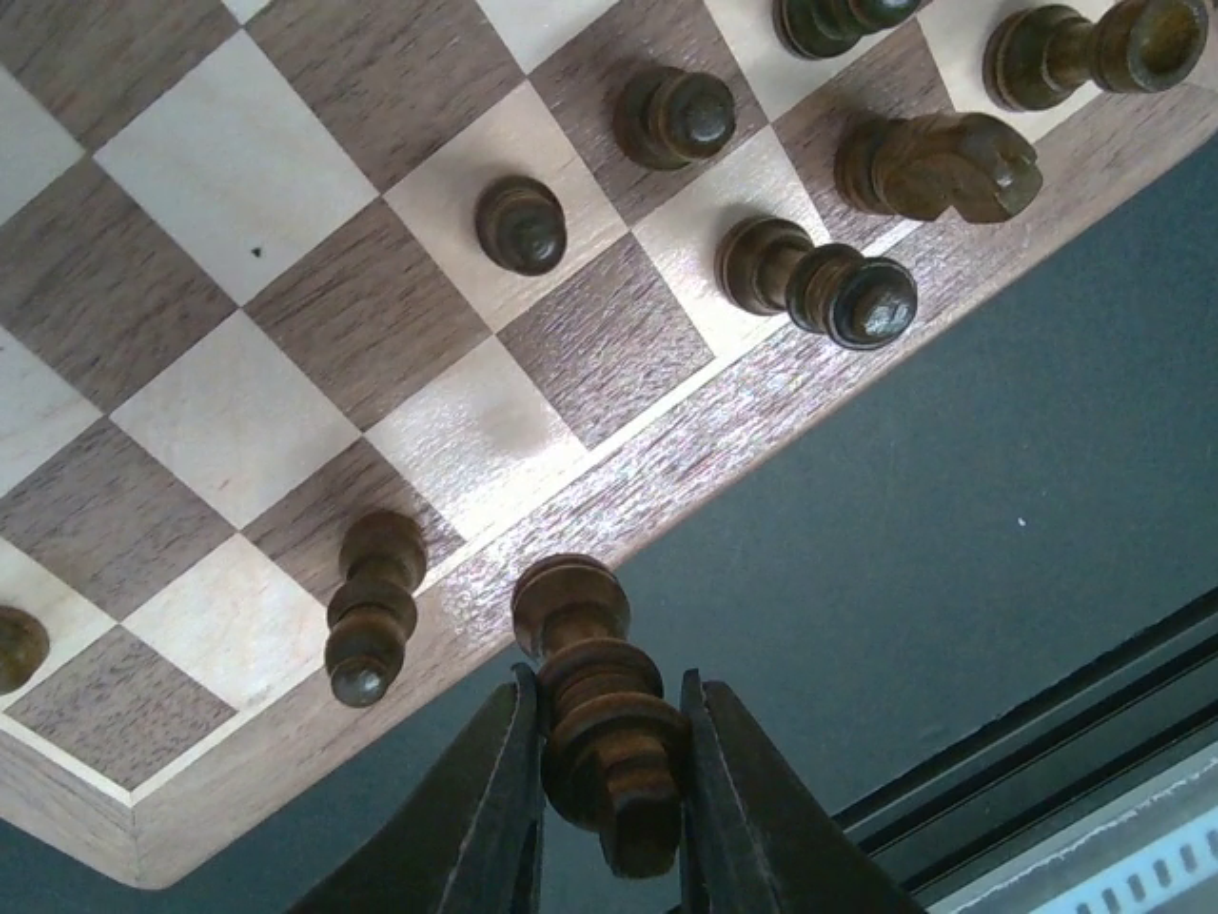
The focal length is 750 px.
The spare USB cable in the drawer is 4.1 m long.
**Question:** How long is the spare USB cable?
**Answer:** 4.1 m

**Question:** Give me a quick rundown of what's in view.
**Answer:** A wooden board with light and dark squares sits at an angle on a dark surface, with several dark brown chess pieces standing on it. A black gripper at the bottom has a tall piece between its fingers, just off the board's edge. A light blue and white strip shows in the bottom right corner.

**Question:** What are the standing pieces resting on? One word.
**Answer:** Chessboard

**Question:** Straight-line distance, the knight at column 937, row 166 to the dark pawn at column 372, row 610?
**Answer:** Estimated: 111 mm.

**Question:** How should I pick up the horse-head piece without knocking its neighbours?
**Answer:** Come straight down from above, close gently around the piece, and lift it vertically before moving sideways.

